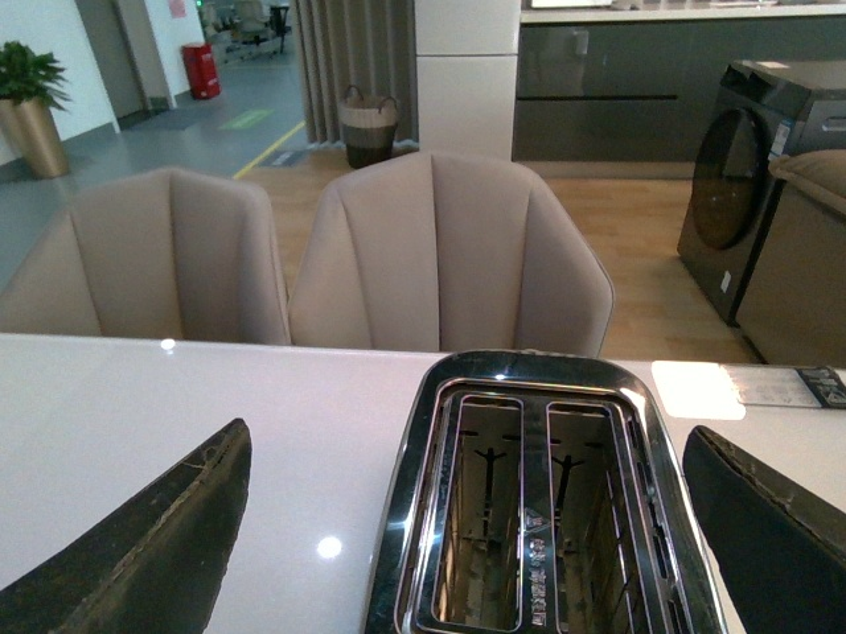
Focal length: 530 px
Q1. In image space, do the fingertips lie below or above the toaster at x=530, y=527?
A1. Above.

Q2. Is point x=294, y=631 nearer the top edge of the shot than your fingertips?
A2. No.

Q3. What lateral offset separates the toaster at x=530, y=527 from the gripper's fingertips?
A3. Right by 4 cm.

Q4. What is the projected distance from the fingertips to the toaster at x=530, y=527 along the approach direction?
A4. Around 10 cm.

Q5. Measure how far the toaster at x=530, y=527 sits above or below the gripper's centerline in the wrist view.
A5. Down by 14 cm.

